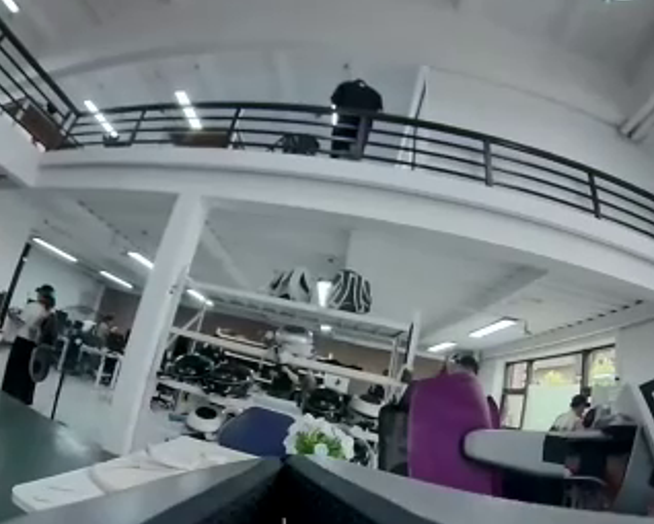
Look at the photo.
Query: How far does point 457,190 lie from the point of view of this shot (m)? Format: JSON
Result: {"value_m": 2.50}
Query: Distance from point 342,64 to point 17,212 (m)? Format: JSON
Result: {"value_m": 6.20}
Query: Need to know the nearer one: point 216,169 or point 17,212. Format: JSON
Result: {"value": "point 216,169"}
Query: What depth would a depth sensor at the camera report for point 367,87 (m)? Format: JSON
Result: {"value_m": 3.27}
